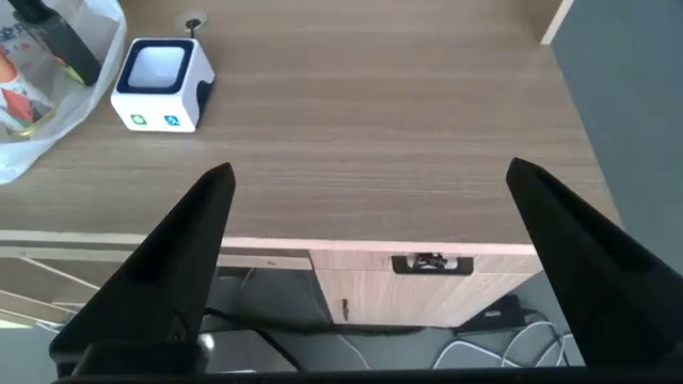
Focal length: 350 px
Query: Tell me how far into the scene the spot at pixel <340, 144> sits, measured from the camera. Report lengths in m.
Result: 0.456 m.
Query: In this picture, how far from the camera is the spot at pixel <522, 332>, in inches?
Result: 41.4 in.
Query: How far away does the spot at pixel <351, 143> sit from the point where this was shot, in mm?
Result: 457 mm.
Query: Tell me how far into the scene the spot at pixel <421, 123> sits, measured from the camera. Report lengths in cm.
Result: 47.6 cm.
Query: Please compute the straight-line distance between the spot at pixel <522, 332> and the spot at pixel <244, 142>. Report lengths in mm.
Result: 1026 mm.
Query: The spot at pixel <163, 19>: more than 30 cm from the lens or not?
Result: Yes.
